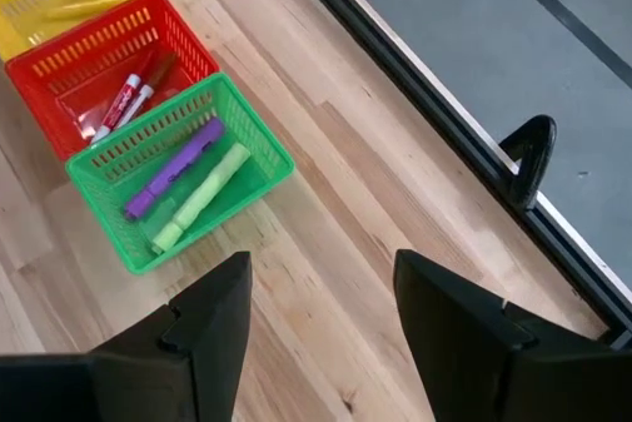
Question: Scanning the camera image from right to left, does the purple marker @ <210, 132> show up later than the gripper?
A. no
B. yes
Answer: B. yes

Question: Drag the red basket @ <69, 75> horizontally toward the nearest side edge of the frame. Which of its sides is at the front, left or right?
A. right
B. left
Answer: B. left

